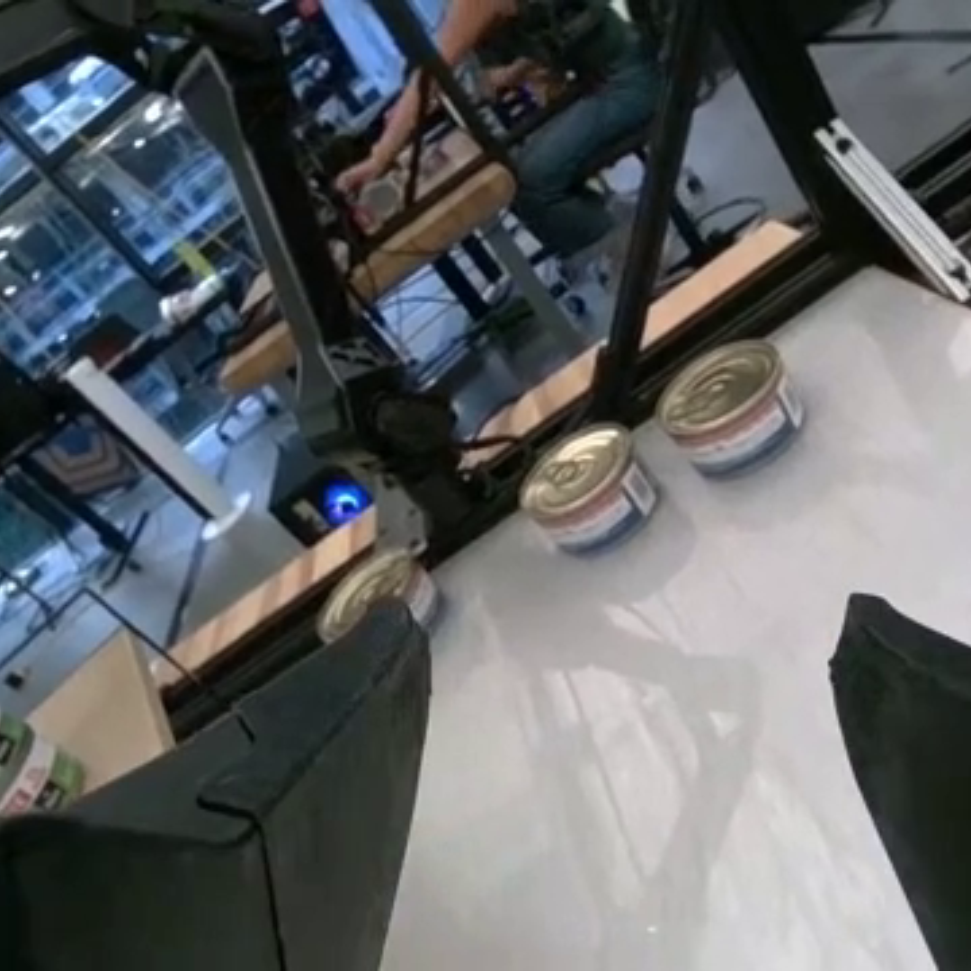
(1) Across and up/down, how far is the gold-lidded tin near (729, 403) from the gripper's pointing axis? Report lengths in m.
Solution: right 0.098 metres; down 0.073 metres
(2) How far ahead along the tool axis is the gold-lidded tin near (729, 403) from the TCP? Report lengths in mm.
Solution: 420 millimetres
